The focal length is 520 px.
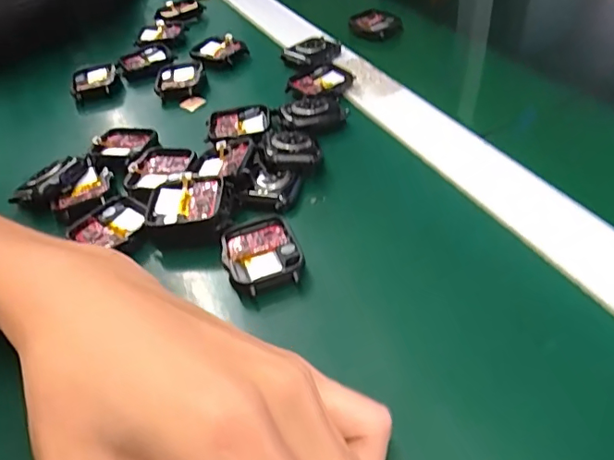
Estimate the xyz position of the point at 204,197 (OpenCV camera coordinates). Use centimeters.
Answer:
(-5.7, -1.8, 28.7)

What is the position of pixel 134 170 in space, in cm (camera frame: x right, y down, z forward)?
(-10.8, -3.7, 32.4)

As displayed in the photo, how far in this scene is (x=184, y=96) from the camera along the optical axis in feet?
1.316

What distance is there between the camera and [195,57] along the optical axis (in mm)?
439

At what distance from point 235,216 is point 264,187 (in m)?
0.030

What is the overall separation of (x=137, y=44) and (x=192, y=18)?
0.071m

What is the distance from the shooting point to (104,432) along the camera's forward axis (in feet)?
0.466

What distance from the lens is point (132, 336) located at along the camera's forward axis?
15.7 centimetres

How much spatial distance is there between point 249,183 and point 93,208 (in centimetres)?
9.3

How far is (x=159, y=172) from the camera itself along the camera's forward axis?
32.9cm

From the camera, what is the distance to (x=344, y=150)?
338 millimetres

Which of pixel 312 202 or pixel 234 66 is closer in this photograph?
pixel 312 202

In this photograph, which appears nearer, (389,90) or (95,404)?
(95,404)

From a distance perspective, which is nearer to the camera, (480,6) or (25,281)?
(25,281)

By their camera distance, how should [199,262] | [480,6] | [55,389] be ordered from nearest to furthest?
[55,389] → [199,262] → [480,6]

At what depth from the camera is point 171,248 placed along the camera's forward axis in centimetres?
28.1

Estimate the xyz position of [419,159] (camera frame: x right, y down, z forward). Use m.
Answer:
(0.070, -0.044, 0.319)

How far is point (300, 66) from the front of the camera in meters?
0.410

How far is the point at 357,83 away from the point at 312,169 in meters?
0.109

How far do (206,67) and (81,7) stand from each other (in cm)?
16.7

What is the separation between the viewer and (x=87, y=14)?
50.7 cm

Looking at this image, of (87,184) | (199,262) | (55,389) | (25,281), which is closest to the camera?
(55,389)

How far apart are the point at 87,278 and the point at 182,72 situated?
0.926 ft
